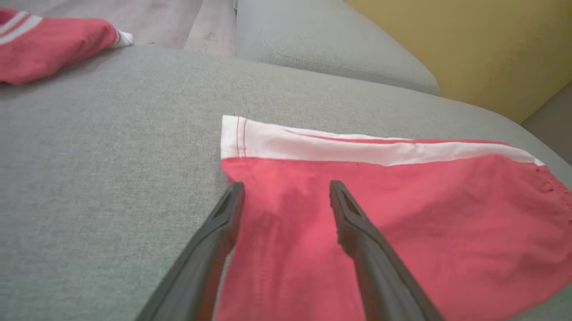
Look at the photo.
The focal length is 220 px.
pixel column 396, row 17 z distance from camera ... 87.4 centimeters.
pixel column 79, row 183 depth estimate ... 13.0 centimeters.
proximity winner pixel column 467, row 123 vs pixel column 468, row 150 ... Pixel column 468, row 150.
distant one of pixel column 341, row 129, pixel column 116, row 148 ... Pixel column 341, row 129.
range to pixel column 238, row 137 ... 15.9 centimeters.
